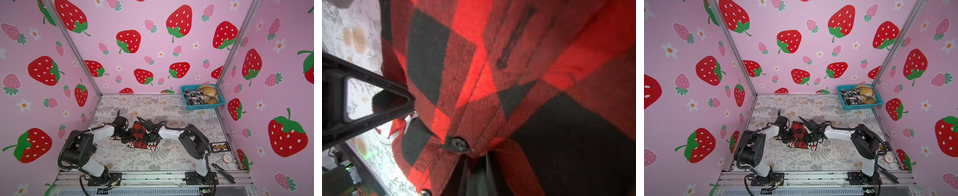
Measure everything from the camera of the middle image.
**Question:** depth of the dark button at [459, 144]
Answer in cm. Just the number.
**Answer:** 8.1

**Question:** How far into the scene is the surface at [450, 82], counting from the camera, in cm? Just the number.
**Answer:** 6.7

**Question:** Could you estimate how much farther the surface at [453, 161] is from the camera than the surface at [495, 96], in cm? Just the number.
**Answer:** 2.9

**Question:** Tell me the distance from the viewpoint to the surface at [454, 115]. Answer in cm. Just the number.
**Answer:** 7.5

